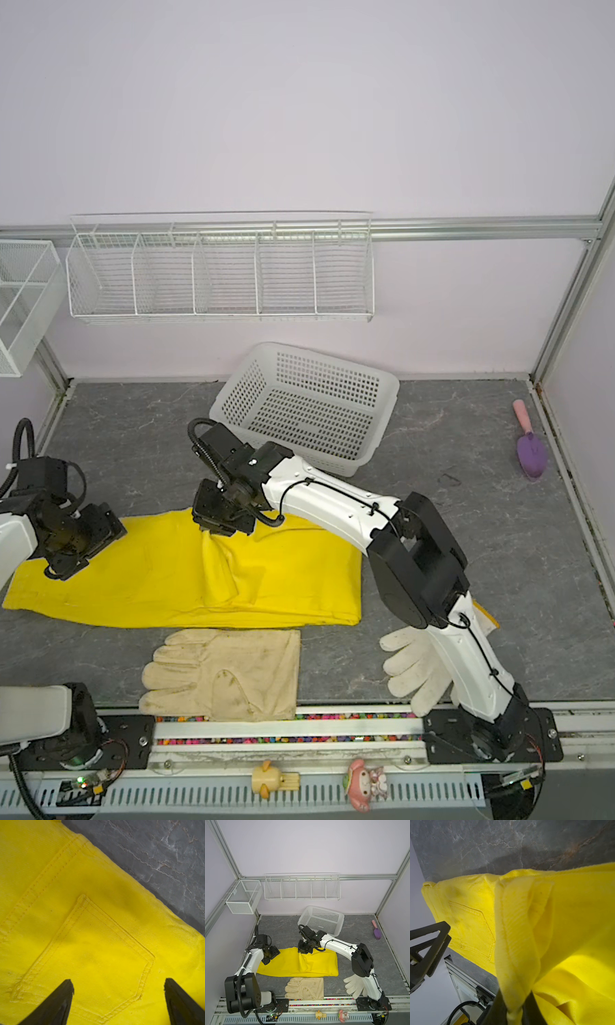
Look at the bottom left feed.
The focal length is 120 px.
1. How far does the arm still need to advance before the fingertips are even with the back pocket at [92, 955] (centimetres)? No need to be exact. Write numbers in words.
four centimetres
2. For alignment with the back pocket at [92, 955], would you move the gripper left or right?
left
